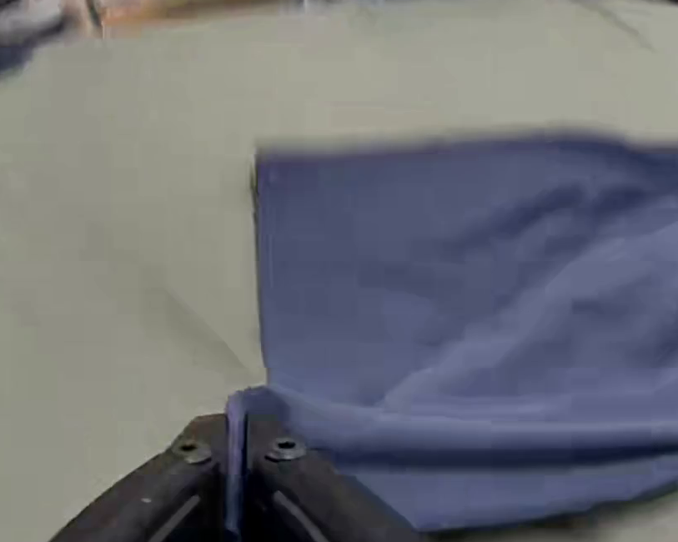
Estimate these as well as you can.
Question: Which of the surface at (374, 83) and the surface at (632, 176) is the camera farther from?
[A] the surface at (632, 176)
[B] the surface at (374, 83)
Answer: [B] the surface at (374, 83)

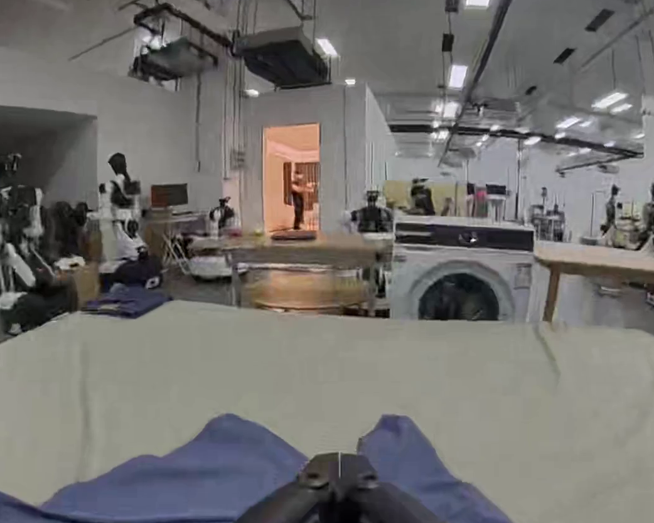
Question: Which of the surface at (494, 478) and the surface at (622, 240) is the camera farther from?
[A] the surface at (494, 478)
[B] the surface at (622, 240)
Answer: [B] the surface at (622, 240)

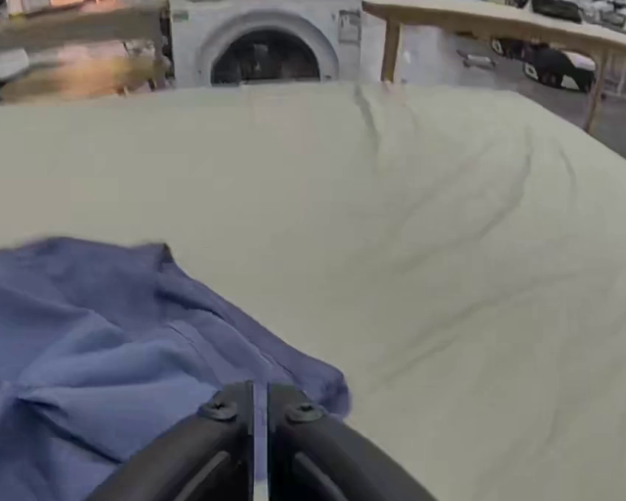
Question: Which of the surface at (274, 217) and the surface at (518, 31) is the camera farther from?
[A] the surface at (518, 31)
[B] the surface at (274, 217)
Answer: [A] the surface at (518, 31)

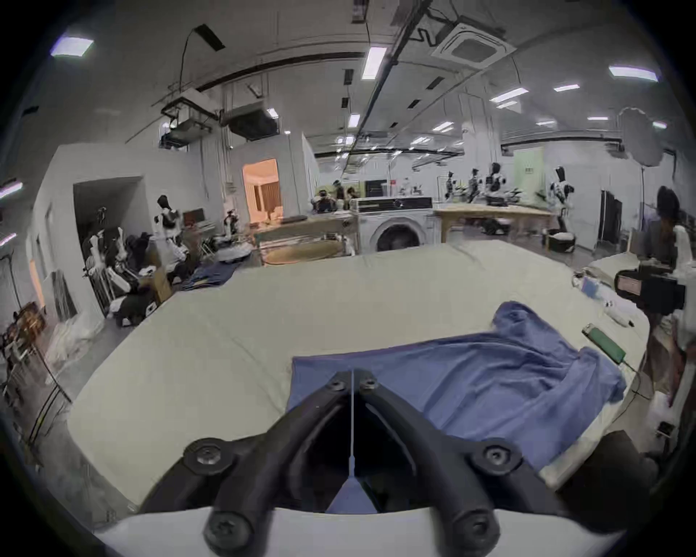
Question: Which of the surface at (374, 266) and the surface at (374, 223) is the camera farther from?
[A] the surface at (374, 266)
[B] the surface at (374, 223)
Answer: [B] the surface at (374, 223)

